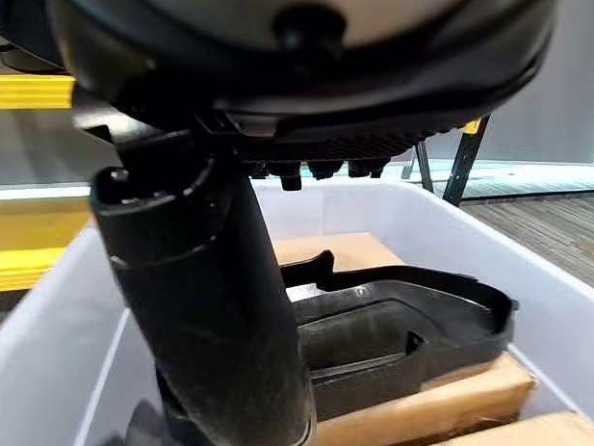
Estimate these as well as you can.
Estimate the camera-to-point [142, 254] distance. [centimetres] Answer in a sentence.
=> The camera is separated from point [142, 254] by 5.7 cm.
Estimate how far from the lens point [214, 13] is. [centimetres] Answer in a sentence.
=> Along the camera's viewing axis, point [214, 13] is 4.3 cm out.
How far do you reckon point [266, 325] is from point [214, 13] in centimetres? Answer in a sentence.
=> The Euclidean distance from point [266, 325] to point [214, 13] measures 6.3 cm.
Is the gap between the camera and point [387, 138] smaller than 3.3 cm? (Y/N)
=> N.
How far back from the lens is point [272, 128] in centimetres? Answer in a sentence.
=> Seen from the camera, point [272, 128] lies at a depth of 6.1 cm.
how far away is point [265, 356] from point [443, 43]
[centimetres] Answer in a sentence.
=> The 3D distance between point [443, 43] and point [265, 356] comes to 7.5 cm.
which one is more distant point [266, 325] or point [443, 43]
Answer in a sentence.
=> When point [266, 325] and point [443, 43] are compared by camera distance, the farther is point [266, 325].
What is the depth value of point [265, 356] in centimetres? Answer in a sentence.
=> Along the camera's viewing axis, point [265, 356] is 7.4 cm out.
